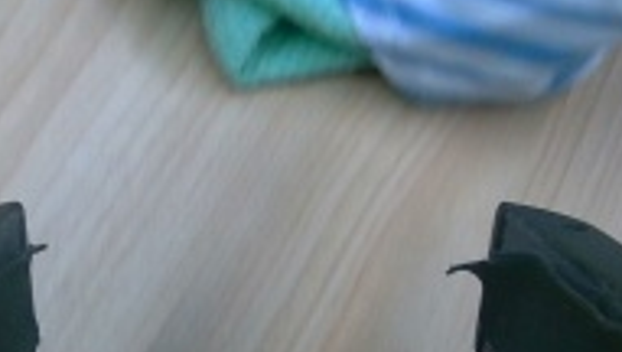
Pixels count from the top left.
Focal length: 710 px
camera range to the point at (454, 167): 14.6 cm
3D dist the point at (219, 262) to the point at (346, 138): 3.7 cm
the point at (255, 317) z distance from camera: 12.6 cm
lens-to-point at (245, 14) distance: 14.7 cm
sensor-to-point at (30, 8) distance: 16.0 cm
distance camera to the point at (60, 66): 15.2 cm
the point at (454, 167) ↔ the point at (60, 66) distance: 8.6 cm
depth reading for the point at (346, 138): 14.8 cm
